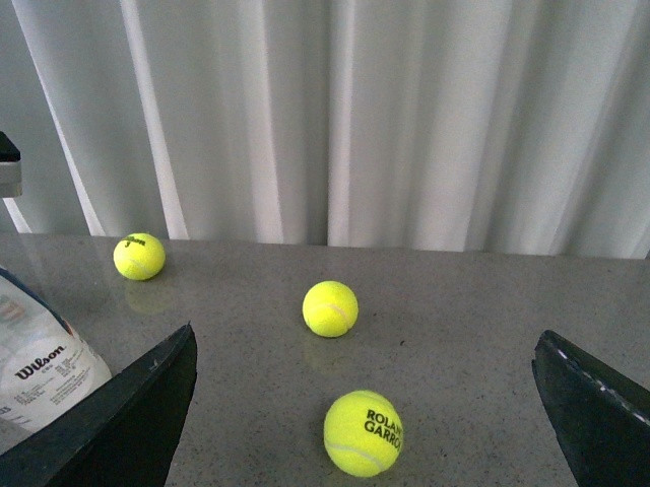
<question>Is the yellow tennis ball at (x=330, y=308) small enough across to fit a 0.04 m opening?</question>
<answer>no</answer>
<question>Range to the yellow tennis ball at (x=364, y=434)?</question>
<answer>0.320 m</answer>
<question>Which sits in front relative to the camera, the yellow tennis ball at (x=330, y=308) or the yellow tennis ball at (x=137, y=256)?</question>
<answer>the yellow tennis ball at (x=330, y=308)</answer>
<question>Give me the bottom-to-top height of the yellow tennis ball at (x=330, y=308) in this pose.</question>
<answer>0.061 m</answer>
